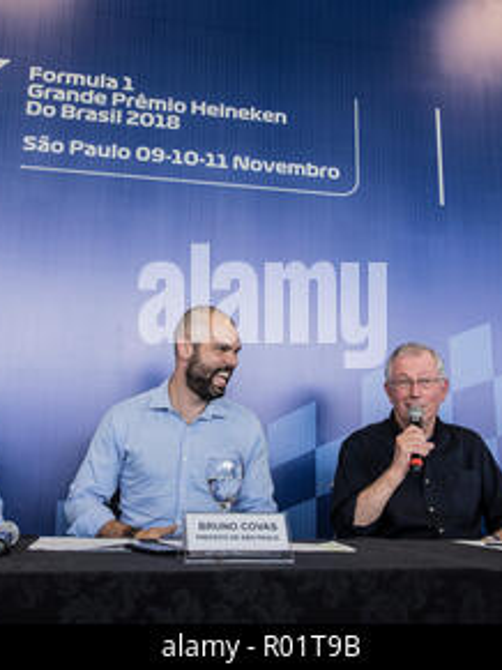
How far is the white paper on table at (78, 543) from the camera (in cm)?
139.5
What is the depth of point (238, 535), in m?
1.199
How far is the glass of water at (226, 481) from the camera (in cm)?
140.5
